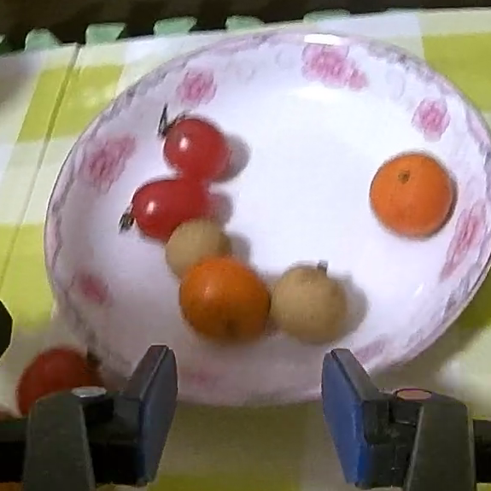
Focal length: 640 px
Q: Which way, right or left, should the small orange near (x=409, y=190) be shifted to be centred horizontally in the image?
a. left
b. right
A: a
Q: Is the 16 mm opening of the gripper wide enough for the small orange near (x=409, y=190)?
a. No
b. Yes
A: a
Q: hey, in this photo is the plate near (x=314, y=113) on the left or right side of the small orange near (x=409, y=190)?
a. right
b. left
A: b
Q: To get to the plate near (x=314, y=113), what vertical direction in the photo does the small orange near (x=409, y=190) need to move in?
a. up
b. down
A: a
